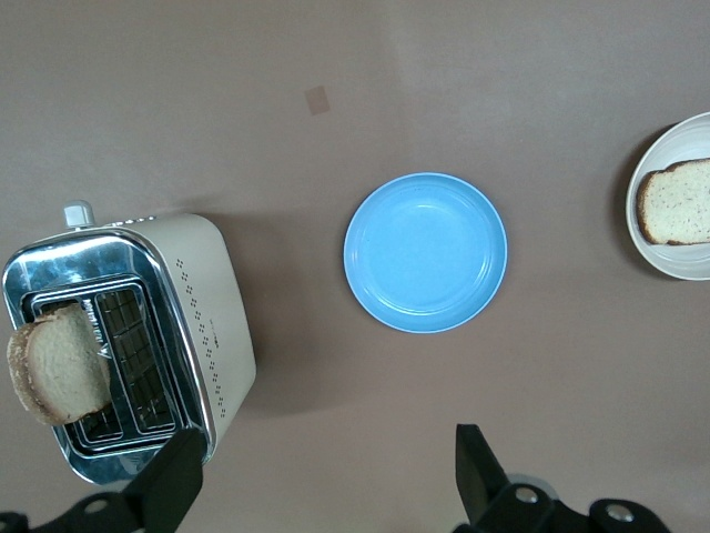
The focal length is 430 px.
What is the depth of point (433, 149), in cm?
52.3
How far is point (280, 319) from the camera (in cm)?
57.1
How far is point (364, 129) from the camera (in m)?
0.52
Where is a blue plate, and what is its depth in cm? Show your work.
Location: (425, 239)
Edges: (344, 253), (506, 253)
Apparent size = 506 - 344 = 162 px
Actual size ≈ 19.9 cm
Depth = focal length × actual size / apparent size = 430 × 19.9 / 162 = 52.8 cm
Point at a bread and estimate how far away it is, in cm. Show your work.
Location: (58, 366)
Edges: (37, 319), (78, 417)
Apparent size = √((78 - 37)² + (417 - 319)²) = 106 px
Actual size ≈ 9.4 cm
Depth = focal length × actual size / apparent size = 430 × 9.4 / 106 = 38.1 cm
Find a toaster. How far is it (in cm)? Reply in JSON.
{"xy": [151, 280], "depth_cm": 37.5}
